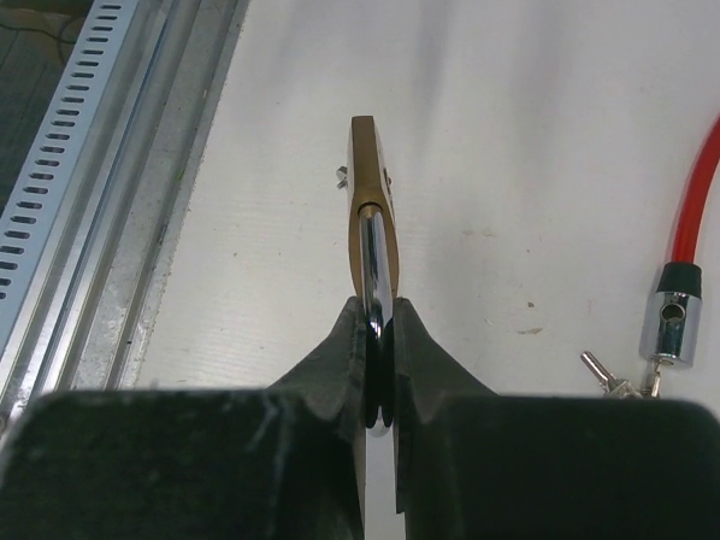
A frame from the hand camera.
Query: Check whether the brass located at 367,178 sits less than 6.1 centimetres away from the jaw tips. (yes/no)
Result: Yes
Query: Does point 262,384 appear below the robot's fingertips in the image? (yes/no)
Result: Yes
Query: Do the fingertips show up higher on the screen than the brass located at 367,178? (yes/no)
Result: No
